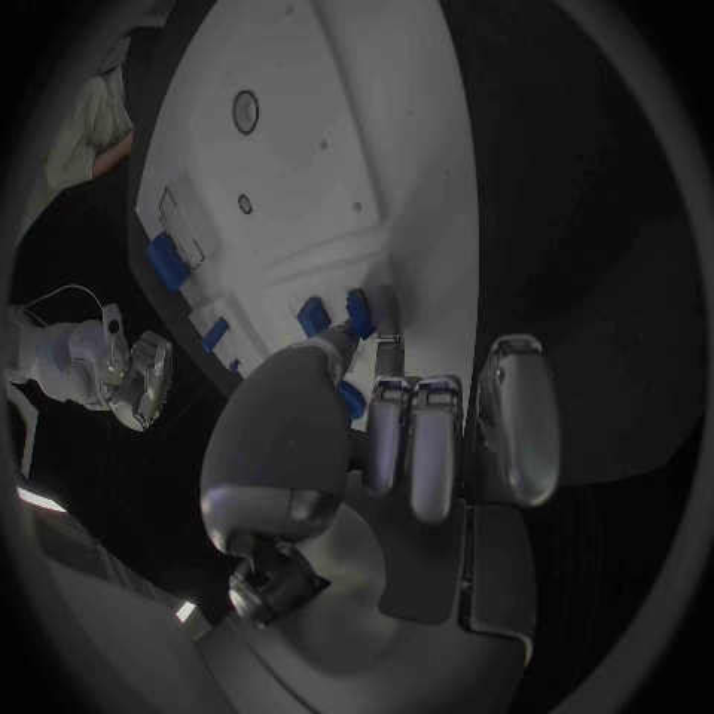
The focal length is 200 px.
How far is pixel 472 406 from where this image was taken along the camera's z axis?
17.3 centimetres

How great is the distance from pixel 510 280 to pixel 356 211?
93 mm

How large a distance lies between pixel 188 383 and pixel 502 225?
1364 mm

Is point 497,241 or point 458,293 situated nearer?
point 497,241

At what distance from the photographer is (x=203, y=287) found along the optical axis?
207 mm

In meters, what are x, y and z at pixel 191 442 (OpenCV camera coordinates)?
(-0.976, 0.383, 0.880)

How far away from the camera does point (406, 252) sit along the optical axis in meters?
0.108

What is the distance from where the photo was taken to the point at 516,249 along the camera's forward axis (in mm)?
84

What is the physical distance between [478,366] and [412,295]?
0.074 m

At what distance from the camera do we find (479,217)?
83 millimetres

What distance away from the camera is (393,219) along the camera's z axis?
0.098 m

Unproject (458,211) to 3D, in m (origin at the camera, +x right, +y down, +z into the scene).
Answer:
(0.049, -0.059, 0.083)

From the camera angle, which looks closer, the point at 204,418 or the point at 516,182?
the point at 516,182

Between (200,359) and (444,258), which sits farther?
(200,359)

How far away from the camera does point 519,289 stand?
9.6 centimetres

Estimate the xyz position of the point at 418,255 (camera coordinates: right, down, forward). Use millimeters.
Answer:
(33, -47, 107)

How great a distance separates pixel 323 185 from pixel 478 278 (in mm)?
95

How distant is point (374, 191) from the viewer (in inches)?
3.42

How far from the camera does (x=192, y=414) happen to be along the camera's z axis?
2.957 ft

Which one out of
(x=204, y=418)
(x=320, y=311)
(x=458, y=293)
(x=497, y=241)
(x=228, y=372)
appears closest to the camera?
(x=497, y=241)

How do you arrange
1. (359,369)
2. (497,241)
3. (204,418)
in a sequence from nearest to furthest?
(497,241) → (359,369) → (204,418)

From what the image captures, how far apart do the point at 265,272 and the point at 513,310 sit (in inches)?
7.43

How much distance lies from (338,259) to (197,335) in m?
0.388
